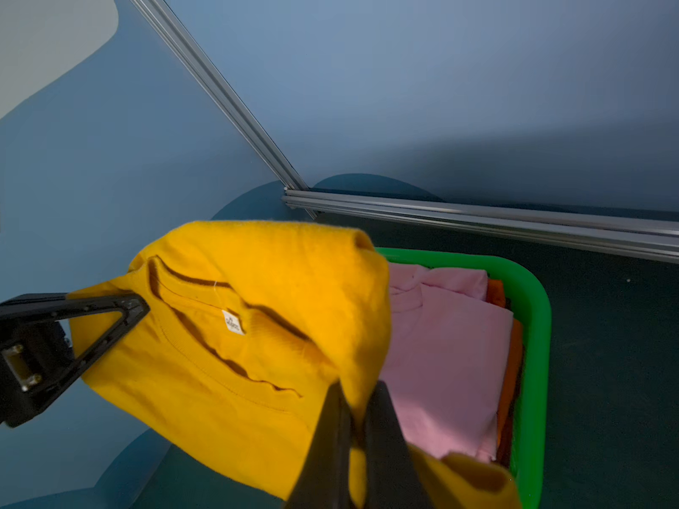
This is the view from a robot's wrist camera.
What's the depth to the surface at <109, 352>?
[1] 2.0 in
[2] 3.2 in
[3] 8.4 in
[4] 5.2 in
[3]
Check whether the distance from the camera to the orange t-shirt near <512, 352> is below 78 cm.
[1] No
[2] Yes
[2]
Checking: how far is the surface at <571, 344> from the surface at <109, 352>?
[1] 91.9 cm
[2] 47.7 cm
[2]
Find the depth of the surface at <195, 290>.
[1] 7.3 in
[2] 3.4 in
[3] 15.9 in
[1]
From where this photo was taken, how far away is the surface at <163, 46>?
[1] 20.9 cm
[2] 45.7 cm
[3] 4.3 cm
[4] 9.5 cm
[2]
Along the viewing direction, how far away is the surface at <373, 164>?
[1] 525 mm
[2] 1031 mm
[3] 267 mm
[1]
